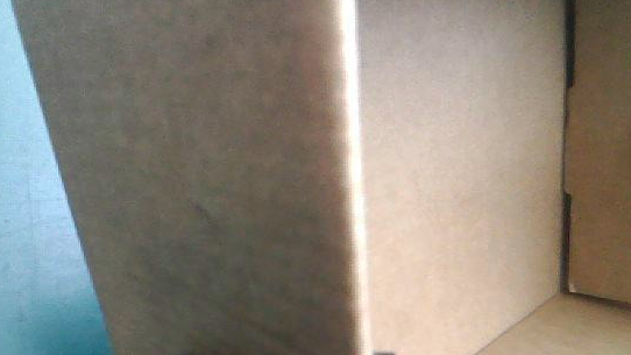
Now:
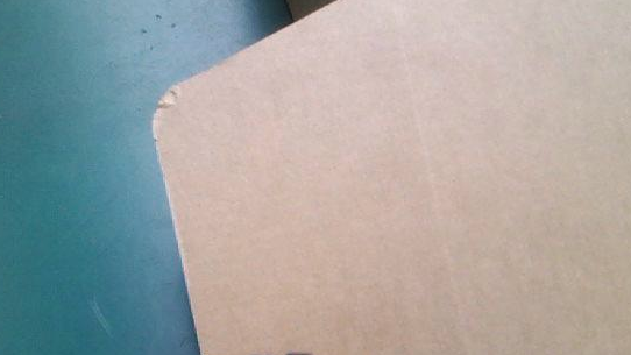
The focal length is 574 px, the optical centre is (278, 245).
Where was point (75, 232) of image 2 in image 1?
out of view
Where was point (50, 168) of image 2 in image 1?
out of view
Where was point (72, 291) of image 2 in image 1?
out of view
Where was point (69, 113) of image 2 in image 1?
out of view
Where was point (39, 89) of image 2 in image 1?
out of view
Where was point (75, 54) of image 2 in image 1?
out of view
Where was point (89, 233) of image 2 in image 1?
out of view
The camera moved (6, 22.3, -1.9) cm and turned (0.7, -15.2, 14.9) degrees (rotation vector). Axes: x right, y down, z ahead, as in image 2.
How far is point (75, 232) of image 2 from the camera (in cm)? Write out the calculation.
Same point in image 1: out of view, so can't triangulate
Depth ≈ 26.6 cm
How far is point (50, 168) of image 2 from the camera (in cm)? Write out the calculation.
Same point in image 1: out of view, so can't triangulate
Depth ≈ 27.7 cm
